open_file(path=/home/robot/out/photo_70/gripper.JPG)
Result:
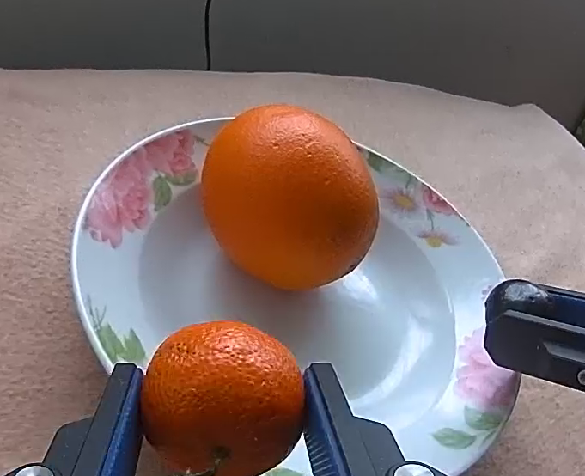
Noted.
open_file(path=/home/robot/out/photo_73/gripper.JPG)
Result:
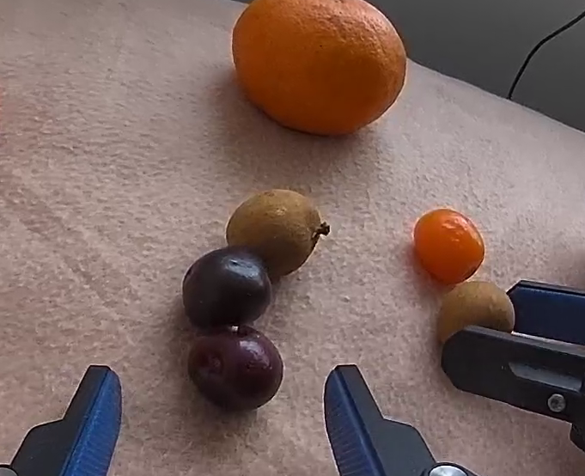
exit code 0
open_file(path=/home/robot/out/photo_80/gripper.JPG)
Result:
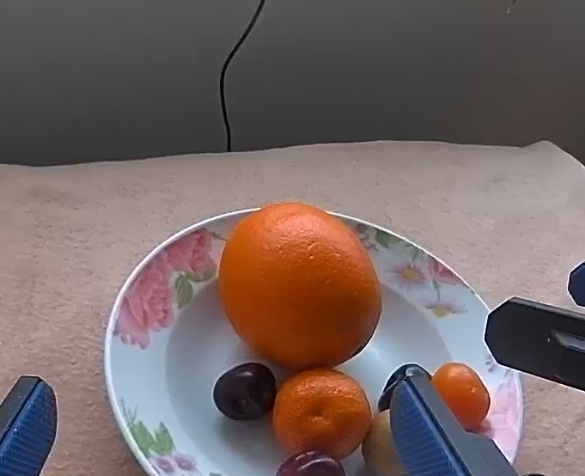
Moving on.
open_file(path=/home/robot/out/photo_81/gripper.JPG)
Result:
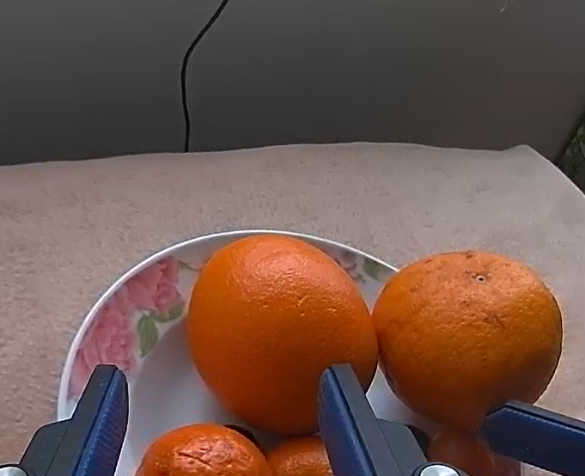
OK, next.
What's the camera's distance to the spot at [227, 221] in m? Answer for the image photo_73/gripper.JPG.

0.172 m

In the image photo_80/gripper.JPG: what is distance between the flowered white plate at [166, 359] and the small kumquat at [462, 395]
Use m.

0.120 m

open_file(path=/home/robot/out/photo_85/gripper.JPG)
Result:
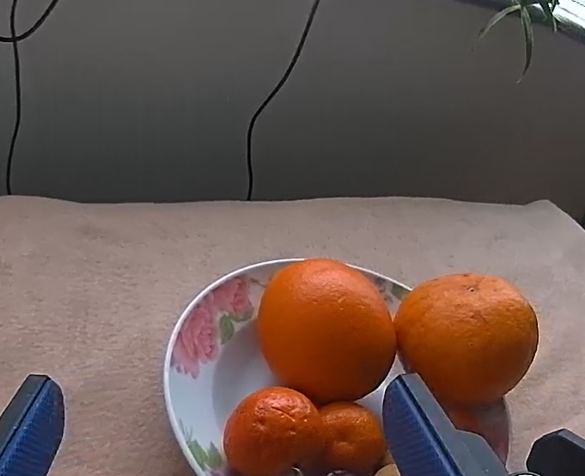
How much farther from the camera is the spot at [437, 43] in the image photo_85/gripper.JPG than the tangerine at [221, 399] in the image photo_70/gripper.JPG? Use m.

0.438 m

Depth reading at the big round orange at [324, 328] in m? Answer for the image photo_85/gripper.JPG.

0.232 m

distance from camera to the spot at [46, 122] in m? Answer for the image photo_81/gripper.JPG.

0.392 m

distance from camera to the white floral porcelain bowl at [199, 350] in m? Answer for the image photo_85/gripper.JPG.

0.246 m

